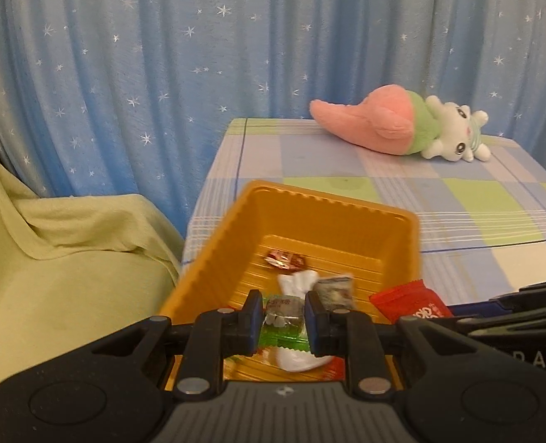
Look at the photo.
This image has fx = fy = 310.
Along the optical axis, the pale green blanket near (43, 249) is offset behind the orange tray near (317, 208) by 17.5 inches.
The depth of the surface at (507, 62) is 23.0 inches.
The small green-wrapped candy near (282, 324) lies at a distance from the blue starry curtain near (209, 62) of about 27.6 inches.
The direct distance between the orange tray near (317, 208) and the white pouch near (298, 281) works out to 3.9 inches.
